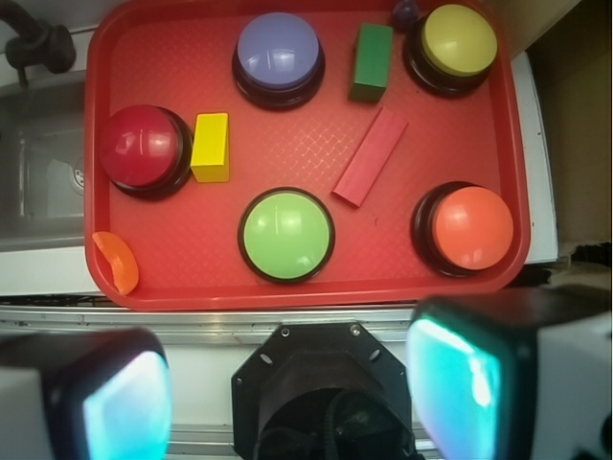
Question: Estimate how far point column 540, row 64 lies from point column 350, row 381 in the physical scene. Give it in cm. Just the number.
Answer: 37.4

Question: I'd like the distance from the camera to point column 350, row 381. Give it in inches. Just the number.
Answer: 8.3

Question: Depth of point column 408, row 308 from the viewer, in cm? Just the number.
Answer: 28.6

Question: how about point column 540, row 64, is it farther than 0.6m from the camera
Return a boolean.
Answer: False

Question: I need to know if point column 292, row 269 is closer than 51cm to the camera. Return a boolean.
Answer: True

